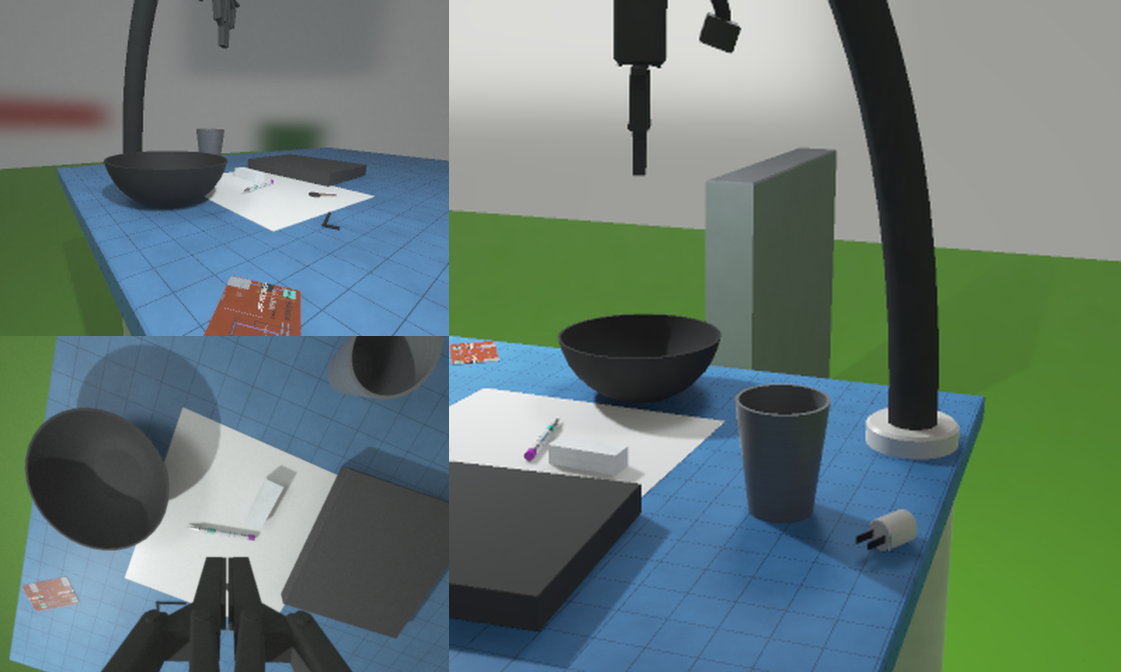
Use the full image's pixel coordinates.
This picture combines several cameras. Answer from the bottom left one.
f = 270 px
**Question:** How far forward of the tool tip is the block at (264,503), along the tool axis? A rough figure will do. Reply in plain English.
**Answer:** The approach depth from the fingertips to the block at (264,503) is about 24 cm.

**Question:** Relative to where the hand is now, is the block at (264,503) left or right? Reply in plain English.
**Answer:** The block at (264,503) lies to the gripper's right.

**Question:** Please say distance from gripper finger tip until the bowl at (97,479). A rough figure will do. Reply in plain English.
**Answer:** The distance from the fingertips to the bowl at (97,479) is 32 cm.

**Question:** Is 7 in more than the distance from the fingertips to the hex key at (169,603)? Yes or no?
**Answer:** No

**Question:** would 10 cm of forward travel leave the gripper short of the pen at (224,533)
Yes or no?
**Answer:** Yes

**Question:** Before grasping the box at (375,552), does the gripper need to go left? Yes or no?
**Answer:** No

